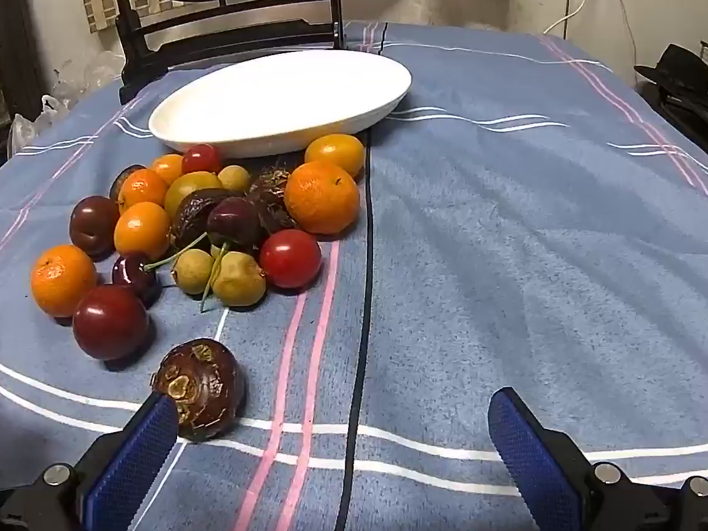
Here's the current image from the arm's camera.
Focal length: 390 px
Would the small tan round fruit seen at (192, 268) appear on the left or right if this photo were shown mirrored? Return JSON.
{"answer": "right"}
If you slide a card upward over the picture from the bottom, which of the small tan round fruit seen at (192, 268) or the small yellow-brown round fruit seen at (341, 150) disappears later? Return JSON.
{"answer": "the small yellow-brown round fruit"}
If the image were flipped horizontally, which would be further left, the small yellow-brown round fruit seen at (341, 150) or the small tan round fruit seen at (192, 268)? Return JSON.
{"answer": "the small yellow-brown round fruit"}
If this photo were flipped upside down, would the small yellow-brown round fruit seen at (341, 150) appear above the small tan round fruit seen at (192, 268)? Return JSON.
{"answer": "no"}
